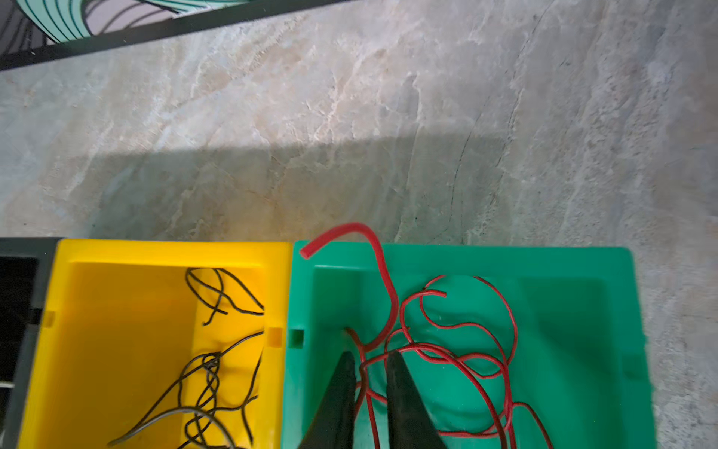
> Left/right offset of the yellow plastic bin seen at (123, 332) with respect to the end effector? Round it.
Left by 14 centimeters
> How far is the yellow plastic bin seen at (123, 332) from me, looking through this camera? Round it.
14 centimeters
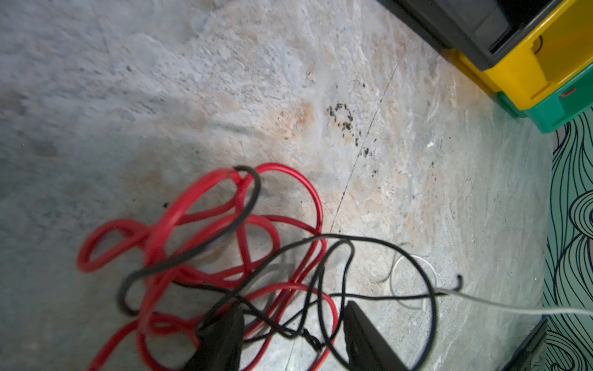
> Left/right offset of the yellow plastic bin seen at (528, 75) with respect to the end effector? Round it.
Right by 22 centimeters
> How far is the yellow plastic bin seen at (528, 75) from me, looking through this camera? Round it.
19 centimeters
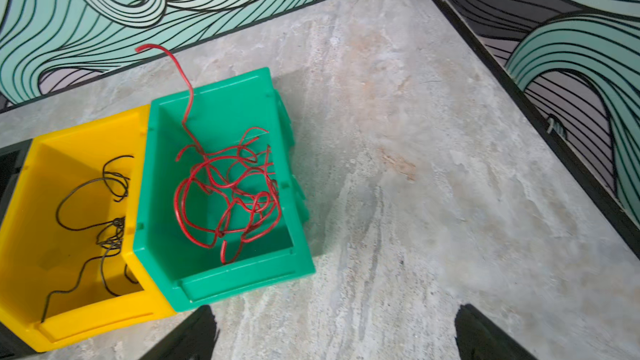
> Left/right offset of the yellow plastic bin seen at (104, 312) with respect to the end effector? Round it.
Left by 19 centimeters
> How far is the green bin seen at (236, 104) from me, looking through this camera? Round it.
25 centimeters
